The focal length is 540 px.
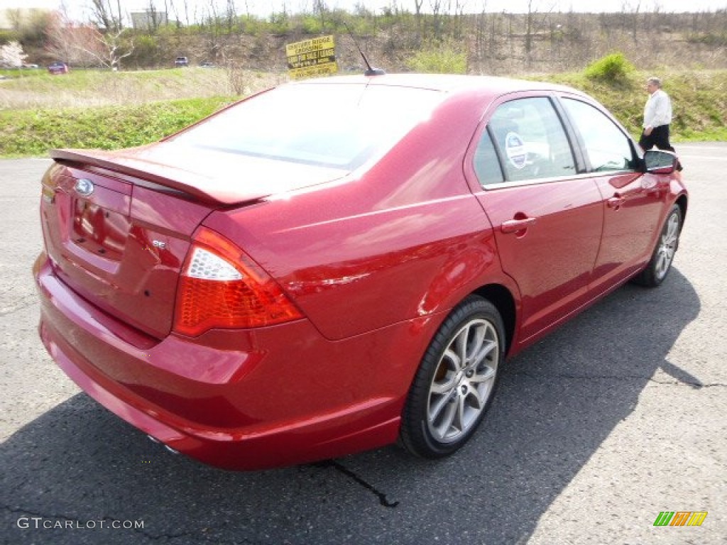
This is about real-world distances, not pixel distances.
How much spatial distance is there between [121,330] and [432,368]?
1.14 metres

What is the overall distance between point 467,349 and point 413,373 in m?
0.44

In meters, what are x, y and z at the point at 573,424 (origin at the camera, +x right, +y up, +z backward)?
(1.02, -0.74, -2.65)

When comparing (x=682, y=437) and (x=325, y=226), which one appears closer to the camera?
(x=325, y=226)

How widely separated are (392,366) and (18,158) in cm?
1336

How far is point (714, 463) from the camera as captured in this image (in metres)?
2.39

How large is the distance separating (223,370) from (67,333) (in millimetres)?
859

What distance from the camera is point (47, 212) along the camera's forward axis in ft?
7.41

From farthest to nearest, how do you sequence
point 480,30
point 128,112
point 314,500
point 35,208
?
point 480,30, point 128,112, point 35,208, point 314,500

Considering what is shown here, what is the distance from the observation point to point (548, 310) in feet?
9.42

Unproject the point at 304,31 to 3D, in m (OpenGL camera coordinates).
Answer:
(-7.22, 29.35, -66.31)

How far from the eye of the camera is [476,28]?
57.8 metres

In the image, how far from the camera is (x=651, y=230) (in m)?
3.94

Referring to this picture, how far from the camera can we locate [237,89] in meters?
20.3

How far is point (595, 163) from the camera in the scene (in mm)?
3207

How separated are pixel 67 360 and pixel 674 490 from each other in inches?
97.8

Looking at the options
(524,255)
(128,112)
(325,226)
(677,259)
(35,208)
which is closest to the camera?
(325,226)

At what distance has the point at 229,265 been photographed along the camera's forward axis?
1.57 meters

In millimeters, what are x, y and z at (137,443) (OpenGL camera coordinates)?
(-976, -737, -2350)

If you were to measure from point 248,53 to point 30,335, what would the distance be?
66375 millimetres

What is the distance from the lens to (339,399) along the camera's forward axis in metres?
1.83

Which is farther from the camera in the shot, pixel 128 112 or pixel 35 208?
pixel 128 112

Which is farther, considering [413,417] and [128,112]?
[128,112]
